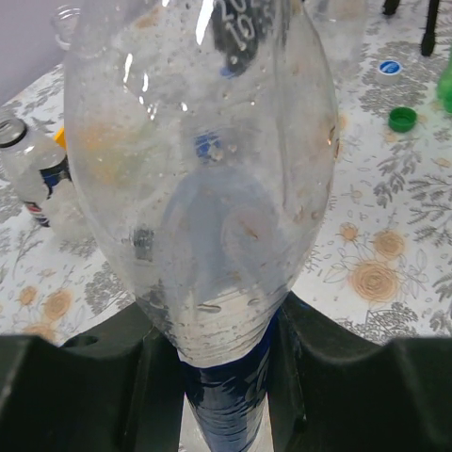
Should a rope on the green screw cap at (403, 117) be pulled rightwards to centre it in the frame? no
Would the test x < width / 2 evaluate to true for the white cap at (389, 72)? no
